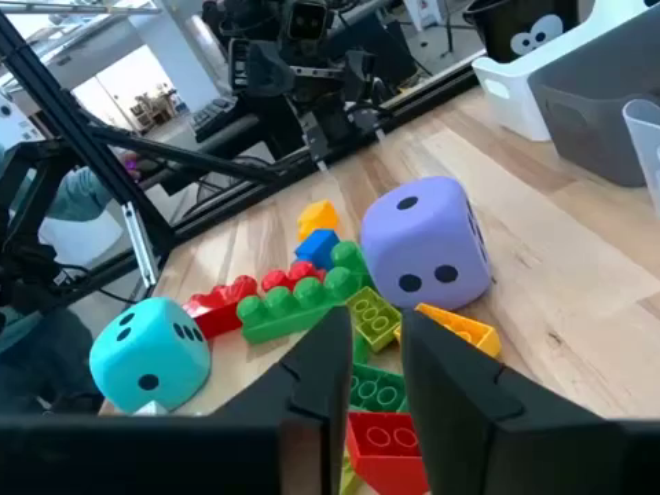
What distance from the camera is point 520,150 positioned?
48.5 cm

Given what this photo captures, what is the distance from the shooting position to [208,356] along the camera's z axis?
43.7cm

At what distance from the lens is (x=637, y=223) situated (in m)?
0.320

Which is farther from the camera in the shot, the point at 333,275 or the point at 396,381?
the point at 333,275

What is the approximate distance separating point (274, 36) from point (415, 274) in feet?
1.336

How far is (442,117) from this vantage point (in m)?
0.675

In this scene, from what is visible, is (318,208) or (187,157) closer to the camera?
(318,208)

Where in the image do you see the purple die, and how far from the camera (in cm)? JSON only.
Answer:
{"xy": [428, 257], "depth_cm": 31.0}

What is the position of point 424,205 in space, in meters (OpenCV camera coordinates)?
(0.067, -0.030, 0.319)

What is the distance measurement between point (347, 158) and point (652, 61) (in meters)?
0.418

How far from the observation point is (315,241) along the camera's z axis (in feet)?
1.545

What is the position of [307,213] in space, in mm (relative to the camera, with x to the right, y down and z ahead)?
(-28, -41, 550)

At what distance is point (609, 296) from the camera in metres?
0.282

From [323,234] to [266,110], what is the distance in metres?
0.736

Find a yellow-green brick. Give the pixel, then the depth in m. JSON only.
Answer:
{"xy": [374, 319], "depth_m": 0.341}

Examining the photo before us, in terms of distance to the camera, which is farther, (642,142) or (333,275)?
(333,275)

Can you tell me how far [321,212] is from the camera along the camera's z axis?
536 millimetres

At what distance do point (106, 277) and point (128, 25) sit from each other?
459.1 cm

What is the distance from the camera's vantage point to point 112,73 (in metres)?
4.583
